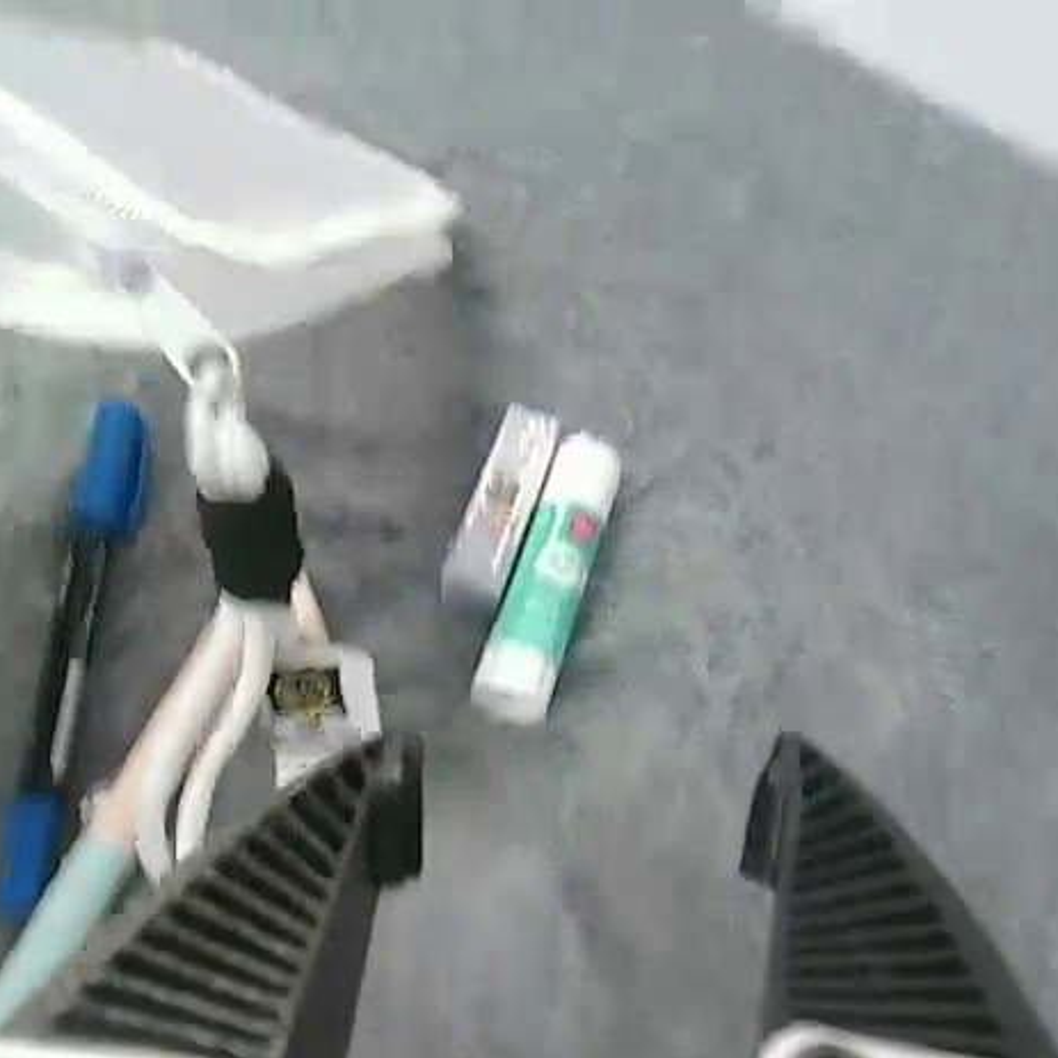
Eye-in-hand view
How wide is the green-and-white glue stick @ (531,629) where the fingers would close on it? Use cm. Best guess: 2 cm.
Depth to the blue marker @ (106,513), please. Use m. 0.28 m.
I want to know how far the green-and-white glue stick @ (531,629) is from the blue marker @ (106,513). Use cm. roughly 12 cm
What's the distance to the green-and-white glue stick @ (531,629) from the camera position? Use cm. Roughly 27 cm.
